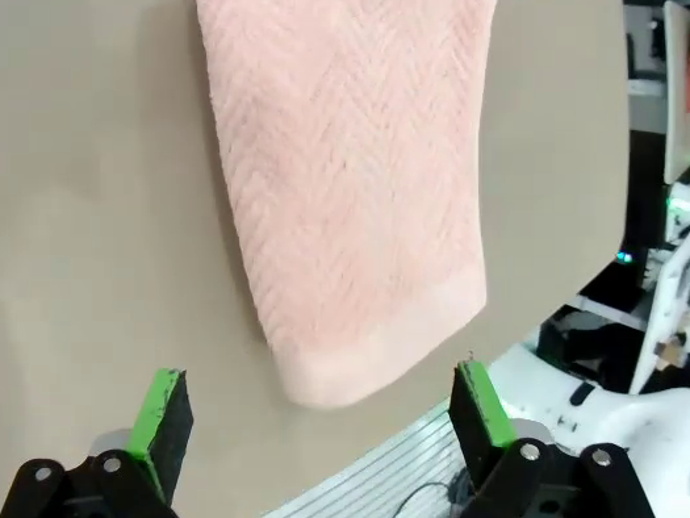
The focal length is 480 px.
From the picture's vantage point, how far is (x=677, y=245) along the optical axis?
5.124 ft

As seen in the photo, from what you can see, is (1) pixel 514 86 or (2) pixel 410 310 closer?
(2) pixel 410 310

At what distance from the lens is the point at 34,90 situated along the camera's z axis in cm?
18.7

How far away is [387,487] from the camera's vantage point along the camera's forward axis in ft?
2.321

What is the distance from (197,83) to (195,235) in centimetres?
8.7

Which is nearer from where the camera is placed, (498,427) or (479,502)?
(479,502)

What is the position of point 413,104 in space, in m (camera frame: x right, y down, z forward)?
(0.040, -0.089, 0.265)

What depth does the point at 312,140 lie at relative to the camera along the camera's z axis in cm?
22.9

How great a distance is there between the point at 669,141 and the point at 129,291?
62.51 inches

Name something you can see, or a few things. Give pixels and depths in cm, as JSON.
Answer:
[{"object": "towel", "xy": [348, 157], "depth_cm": 24.4}]

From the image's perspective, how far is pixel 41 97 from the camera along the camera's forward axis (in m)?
0.190

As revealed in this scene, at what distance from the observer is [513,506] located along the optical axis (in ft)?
0.265

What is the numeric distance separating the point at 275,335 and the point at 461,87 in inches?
7.60

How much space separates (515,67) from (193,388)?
40.2 cm

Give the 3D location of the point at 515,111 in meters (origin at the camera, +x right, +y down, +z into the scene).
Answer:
(0.171, -0.145, 0.436)

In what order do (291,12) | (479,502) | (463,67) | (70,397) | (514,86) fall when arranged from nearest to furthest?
(479,502) → (291,12) → (70,397) → (463,67) → (514,86)

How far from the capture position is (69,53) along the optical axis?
193mm

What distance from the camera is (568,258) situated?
0.597 meters
